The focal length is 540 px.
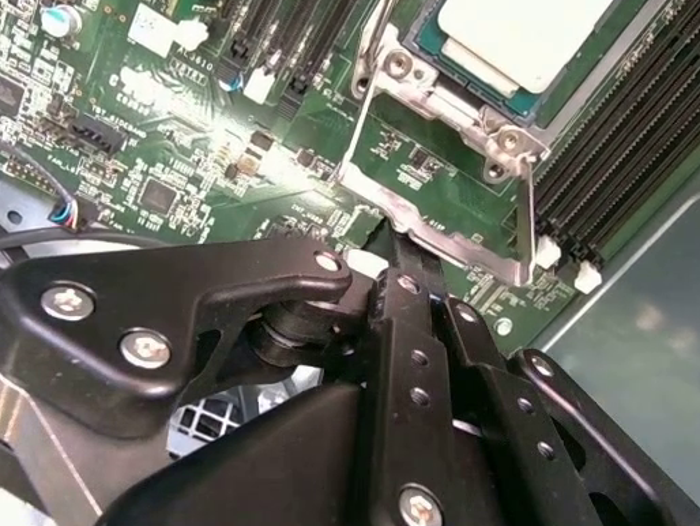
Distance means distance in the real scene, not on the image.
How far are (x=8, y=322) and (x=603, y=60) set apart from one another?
0.181m

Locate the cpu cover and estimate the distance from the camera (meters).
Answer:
[484, 116], 0.182 meters

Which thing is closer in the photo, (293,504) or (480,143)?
(293,504)

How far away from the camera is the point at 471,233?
0.681 feet

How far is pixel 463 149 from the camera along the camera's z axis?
0.192 metres

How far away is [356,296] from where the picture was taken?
12.4 centimetres

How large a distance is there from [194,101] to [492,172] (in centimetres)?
10.7

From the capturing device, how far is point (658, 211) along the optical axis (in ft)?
0.658

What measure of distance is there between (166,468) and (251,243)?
5.4 centimetres

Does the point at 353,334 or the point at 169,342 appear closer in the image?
the point at 169,342

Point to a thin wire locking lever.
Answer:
(357, 132)

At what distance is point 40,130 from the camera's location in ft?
0.627

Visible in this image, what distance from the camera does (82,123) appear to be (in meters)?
0.181

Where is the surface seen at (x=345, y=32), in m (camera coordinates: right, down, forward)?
(-0.001, -0.073, 0.173)

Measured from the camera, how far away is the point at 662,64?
6.82 inches

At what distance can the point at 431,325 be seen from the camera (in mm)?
116

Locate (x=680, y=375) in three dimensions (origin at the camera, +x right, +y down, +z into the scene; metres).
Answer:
(0.102, 0.035, 0.162)

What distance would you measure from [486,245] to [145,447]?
0.164 metres
